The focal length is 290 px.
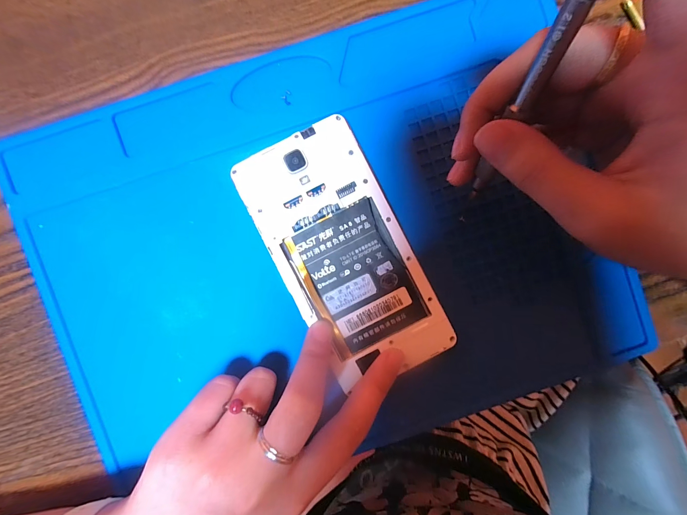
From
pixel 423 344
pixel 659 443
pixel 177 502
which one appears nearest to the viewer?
pixel 177 502

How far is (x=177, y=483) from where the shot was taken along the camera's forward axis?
0.383ft

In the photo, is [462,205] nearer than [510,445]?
Yes

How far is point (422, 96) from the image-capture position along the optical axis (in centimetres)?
16.1

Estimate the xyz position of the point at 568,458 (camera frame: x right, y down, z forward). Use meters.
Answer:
(0.317, 0.284, 0.409)

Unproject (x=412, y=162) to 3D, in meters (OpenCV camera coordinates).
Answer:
(0.039, -0.054, 0.164)

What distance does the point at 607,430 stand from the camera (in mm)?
379

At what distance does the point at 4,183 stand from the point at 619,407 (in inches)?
24.75

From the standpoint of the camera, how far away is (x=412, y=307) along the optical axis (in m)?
0.162

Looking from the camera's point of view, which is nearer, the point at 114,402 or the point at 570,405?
the point at 114,402

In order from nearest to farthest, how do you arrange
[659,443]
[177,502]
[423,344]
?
[177,502] → [423,344] → [659,443]

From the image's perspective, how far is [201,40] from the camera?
0.161 m

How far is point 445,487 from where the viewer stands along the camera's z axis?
0.802 feet

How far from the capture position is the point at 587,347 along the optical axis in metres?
0.168

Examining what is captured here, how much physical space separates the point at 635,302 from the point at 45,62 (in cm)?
36.1

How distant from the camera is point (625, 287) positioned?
0.169 m

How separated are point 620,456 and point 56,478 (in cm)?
57.0

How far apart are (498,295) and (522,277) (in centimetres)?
1.7

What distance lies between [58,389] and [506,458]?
1.440ft

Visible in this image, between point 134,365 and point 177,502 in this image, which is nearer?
point 177,502

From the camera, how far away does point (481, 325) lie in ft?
0.553

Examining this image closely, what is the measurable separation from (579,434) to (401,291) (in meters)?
0.440

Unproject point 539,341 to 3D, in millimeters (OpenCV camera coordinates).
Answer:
(114, 49, 168)
